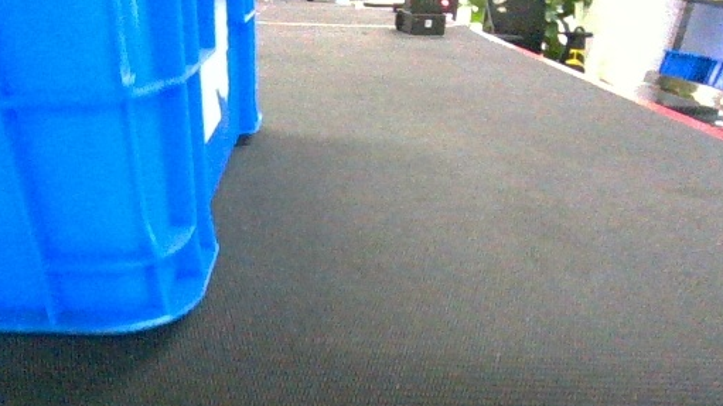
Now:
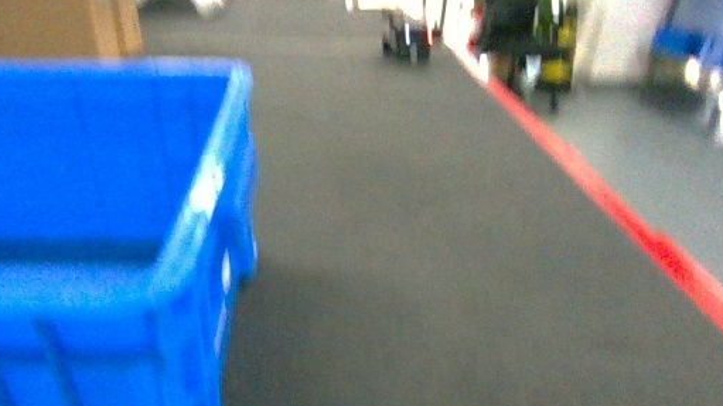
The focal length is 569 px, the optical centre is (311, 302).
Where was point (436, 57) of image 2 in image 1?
[452, 29]
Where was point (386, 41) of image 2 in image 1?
[399, 13]
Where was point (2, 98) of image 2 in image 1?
out of view
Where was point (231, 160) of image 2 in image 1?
out of view
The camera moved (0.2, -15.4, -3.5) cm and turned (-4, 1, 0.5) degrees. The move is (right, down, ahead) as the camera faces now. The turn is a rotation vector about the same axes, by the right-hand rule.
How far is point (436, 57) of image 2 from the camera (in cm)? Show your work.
In image 1: (452, 29)
Lens distortion: small
With the camera's turn undone = (452, 29) rotated by (4, -1, -0.5) degrees = (444, -22)
Shift in y = -22 - 57 = -79 px
Pixels from centre = -22 - 302 = -324 px
Depth = (focal length * move down - pixels from centre * move ahead) / shift = (569 * (-15.4) - (-324) * (-3.5)) / (-79) = (-8762.6 - 1134) / (-79) = -9896.6 / (-79) = 125.3 cm
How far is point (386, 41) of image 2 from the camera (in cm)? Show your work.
In image 1: (399, 13)
Lens distortion: small
With the camera's turn undone = (399, 13) rotated by (4, -1, -0.5) degrees = (389, -39)
Shift in y = -39 - 41 = -80 px
Pixels from centre = -39 - 302 = -341 px
Depth = (focal length * move down - pixels from centre * move ahead) / shift = (569 * (-15.4) - (-341) * (-3.5)) / (-80) = (-8762.6 - 1193.5) / (-80) = -9956.1 / (-80) = 124.5 cm
